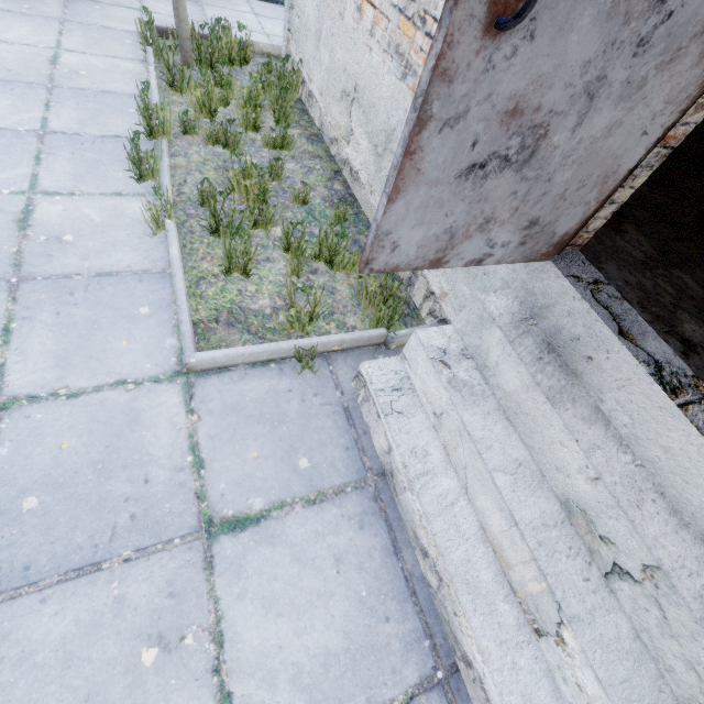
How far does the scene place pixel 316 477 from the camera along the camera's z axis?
2.19 meters

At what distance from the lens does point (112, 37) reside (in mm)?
4914

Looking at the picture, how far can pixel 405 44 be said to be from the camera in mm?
2873

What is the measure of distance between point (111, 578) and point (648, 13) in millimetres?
2962

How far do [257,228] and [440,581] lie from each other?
3131 millimetres

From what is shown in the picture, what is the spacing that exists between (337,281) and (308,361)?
40.8 inches

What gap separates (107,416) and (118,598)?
0.97 metres

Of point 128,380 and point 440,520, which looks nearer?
point 440,520

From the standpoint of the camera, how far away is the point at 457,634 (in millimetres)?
1785

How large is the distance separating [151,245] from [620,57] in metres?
3.11

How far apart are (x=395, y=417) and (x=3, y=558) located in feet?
6.75

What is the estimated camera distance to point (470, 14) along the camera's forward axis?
2.87 ft

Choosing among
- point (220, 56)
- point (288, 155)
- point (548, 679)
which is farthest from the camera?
point (220, 56)

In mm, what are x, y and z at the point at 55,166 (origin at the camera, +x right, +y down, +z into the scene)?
(-2693, -1684, 3197)

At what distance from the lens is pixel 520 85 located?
3.51ft

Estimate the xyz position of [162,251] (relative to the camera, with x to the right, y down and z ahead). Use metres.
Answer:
(-1.58, -0.84, 2.93)

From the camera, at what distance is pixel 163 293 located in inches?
106

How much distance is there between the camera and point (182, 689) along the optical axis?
154cm

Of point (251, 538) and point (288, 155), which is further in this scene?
point (288, 155)

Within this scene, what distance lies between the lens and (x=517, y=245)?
1.76m

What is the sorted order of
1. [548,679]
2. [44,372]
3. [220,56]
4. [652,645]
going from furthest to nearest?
[220,56] → [44,372] → [548,679] → [652,645]

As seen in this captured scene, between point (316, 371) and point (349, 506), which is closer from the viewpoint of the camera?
point (349, 506)

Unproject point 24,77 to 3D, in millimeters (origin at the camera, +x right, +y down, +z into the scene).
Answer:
(-3601, -3020, 3873)
